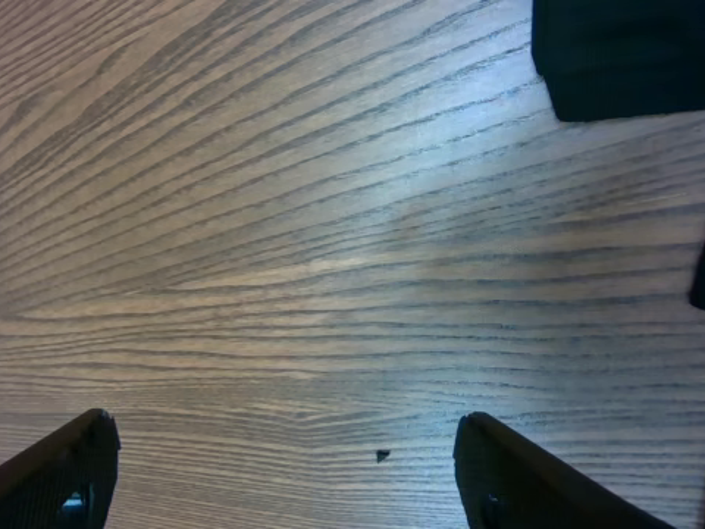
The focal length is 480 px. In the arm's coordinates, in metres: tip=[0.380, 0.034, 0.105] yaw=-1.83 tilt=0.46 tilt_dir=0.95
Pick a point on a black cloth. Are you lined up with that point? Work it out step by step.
Black cloth: at (636, 58)
Where the gripper would land: (404, 281)
Error right in the image ≈ 0.065 m
Error up in the image ≈ 0.081 m
Image right, in the arm's axes = (cos(yaw), sin(yaw)) = (cos(-1.83), sin(-1.83)) = (-0.256, -0.967)
Image up, in the arm's axes = (-sin(yaw), cos(yaw)) = (0.967, -0.256)
Move = error right × image right + error up × image up = 0.065 × (-0.256, -0.967) + 0.081 × (0.967, -0.256) = (0.062, -0.084) m
Goal = tip + move = (0.380, 0.034) + (0.062, -0.084) = (0.442, -0.050) m
Distance to move = √(0.062² + (-0.084)²) = 0.104 m
Lined up (within 0.02 m)? 0.104 ≥ 0.02, so no
